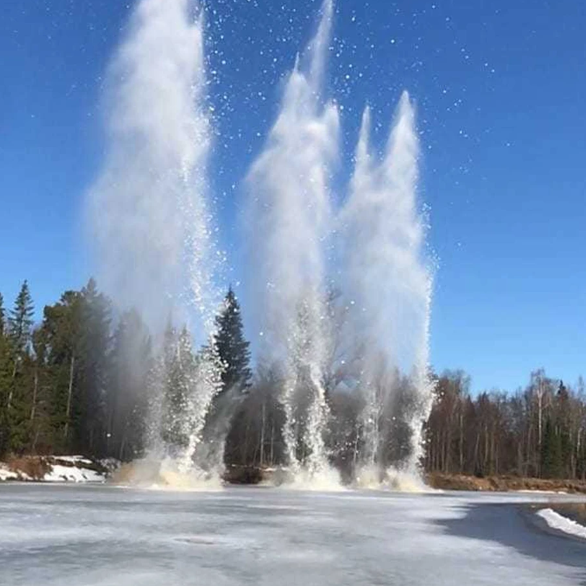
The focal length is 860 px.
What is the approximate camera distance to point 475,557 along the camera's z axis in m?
15.1

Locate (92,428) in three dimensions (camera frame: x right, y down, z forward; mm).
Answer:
(-17189, 11650, 73375)

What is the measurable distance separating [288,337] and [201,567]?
134ft

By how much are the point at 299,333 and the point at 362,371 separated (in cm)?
533

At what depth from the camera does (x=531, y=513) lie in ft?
98.3

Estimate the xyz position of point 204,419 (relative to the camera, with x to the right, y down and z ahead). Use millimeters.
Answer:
(-5266, 7593, 51234)

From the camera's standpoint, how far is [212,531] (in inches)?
709

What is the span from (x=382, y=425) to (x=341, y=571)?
4635 cm

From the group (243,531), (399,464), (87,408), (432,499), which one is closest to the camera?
(243,531)

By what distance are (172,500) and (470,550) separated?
1589 cm

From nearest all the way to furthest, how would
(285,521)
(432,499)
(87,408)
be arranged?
(285,521) < (432,499) < (87,408)

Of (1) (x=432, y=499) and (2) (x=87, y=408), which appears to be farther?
(2) (x=87, y=408)

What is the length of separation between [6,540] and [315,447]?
129 ft

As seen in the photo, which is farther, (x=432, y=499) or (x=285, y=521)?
(x=432, y=499)

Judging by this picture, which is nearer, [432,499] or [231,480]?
[432,499]

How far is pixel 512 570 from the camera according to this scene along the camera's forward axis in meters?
13.2

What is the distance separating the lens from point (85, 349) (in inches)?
3038

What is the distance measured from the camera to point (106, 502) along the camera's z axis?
26.7m

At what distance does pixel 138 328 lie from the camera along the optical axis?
5625cm

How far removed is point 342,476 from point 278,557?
4392 cm

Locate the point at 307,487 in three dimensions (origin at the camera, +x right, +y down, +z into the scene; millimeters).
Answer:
(899, 11765, 51665)

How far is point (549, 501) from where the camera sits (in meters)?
42.9

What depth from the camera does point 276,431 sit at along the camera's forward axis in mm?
70671
